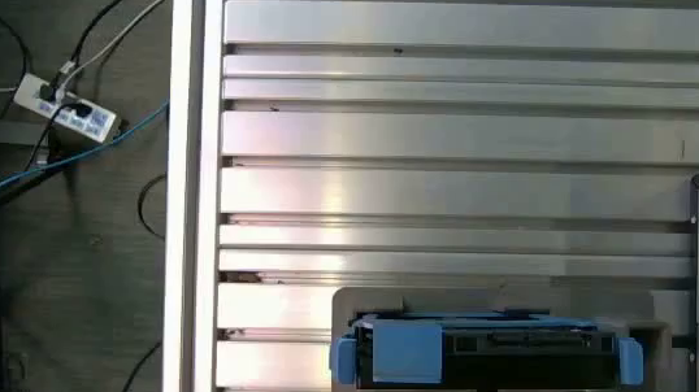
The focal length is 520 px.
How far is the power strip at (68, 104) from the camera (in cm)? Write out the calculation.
Physical span ≈ 7.2 cm
Endpoints: (60, 123), (73, 95)
Apparent span = √((73 − 60)² + (123 − 95)²) = 31 px
Depth = focal length × physical span ÷ apparent span = 520 × 7.2 ÷ 31 = 120.8 cm
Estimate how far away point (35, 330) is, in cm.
117.6
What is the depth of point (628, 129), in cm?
35.9
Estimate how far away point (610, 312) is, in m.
0.35
